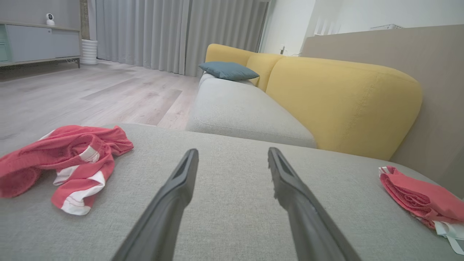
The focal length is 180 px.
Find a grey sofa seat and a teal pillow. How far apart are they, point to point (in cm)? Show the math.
Grey sofa seat: at (234, 225), depth ≈ 24.7 cm
Teal pillow: at (229, 71), depth ≈ 170.9 cm
Offset in the image plane ≈ 77.1 cm
Depth offset = 170.9 - 24.7 = 146.2 cm
Straight-line distance = √(offset in the image plane² + depth offset²) = √(77.1² + 146.2²) = 165.3 cm
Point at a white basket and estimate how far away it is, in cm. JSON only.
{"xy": [89, 44], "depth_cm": 257.1}
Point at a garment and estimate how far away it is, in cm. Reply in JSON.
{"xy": [74, 150], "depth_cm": 27.4}
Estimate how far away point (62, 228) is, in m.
0.200
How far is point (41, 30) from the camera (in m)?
1.705
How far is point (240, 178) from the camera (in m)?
0.335
